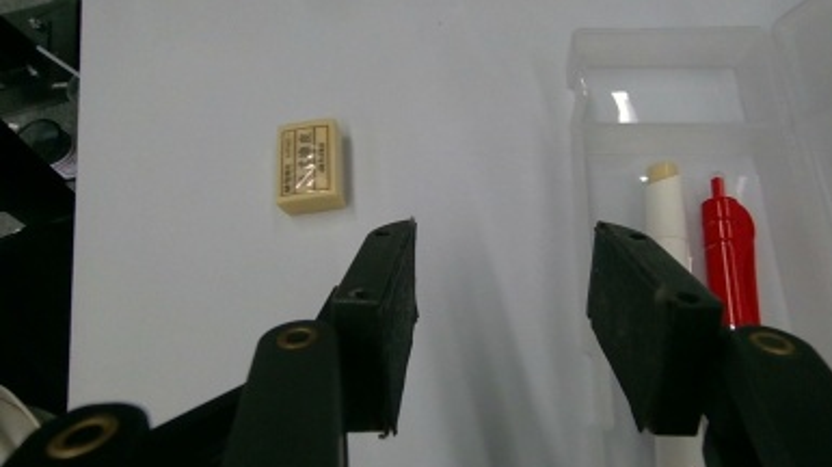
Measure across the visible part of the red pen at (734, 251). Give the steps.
Real size ≈ 1.6 cm
Edge pixels: (706, 253), (755, 251)
Size in the image = √((755 − 706)² + (253 − 251)²) = 49 px
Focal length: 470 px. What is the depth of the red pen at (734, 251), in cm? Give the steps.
Depth = focal length × real size ÷ size in the image = 470 × 1.6 ÷ 49 = 15.3 cm
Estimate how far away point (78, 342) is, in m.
0.166
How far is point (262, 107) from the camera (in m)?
0.198
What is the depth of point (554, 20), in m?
0.205
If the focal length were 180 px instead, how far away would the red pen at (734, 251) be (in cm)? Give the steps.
Depth = focal length × real size ÷ size in the image = 180 × 1.6 ÷ 49 = 5.9 cm
